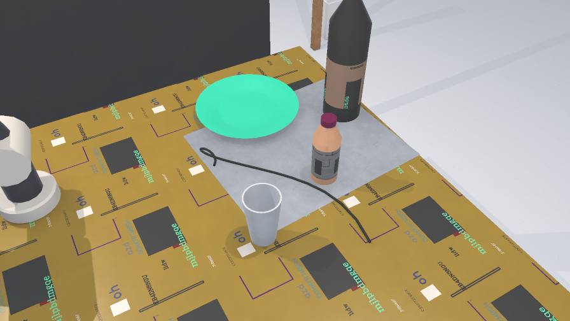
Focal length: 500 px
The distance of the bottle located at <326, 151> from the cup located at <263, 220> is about 0.198 m.
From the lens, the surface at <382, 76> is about 2.338 m away.
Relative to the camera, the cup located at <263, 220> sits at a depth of 0.852 m.
